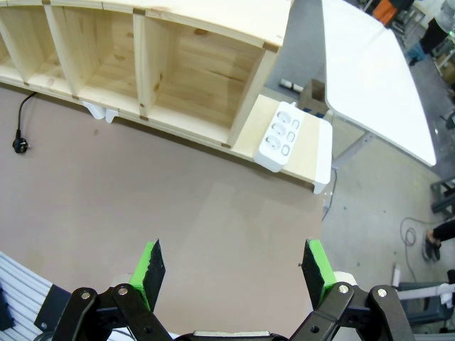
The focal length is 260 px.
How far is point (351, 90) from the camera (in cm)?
86.9
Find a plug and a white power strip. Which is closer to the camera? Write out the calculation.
Plug: at (21, 145), depth: about 47.4 cm
White power strip: at (272, 155), depth: about 53.0 cm
Comparison: 47.4 < 53.0
Closer: plug
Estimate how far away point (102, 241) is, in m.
0.47
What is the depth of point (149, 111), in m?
0.52
